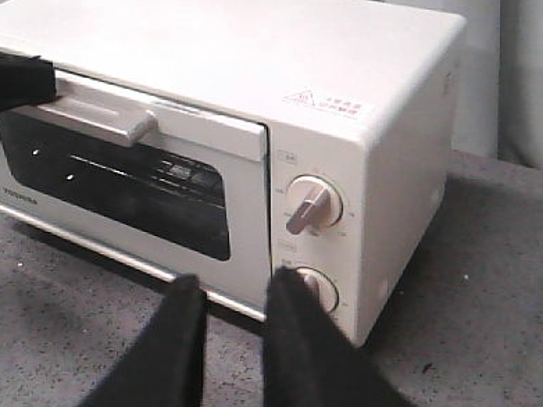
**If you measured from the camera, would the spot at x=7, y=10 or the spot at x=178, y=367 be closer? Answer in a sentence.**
The spot at x=178, y=367 is closest.

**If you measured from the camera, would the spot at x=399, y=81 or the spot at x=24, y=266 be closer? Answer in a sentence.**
The spot at x=399, y=81 is closest.

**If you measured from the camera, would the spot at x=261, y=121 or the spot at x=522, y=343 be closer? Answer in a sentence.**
The spot at x=261, y=121 is closest.

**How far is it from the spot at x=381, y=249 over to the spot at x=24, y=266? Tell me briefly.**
Straight line: 32.0 cm.

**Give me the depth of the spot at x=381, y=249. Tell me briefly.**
Depth: 45.3 cm.

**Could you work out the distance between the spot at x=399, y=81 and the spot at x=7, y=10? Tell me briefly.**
Roughly 32.5 cm.

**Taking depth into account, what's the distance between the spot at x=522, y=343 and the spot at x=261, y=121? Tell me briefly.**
approx 26.9 cm

